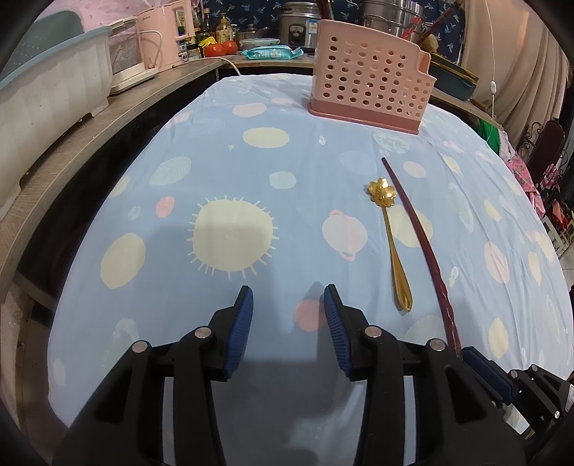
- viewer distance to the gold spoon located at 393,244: 15.6cm
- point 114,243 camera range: 14.5cm
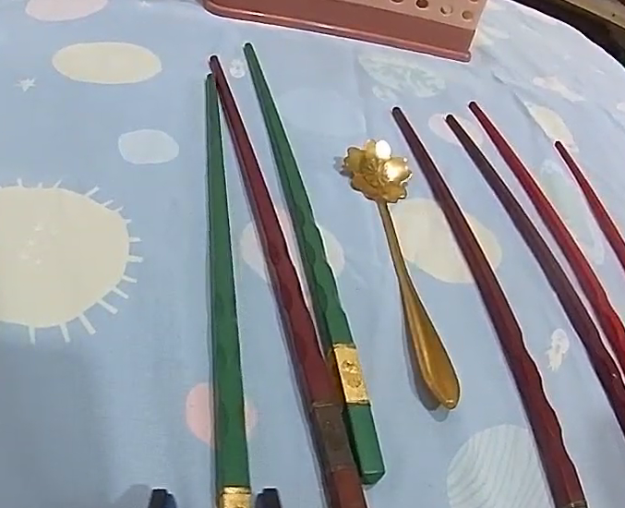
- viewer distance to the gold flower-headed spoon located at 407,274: 19.5cm
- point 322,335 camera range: 16.4cm
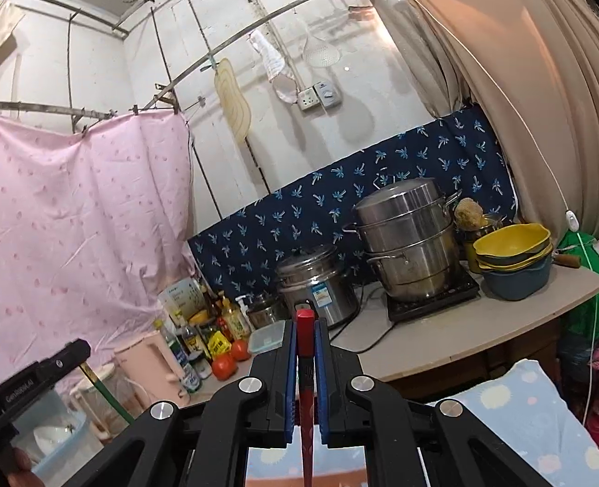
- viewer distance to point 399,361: 60.7cm
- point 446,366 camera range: 63.5cm
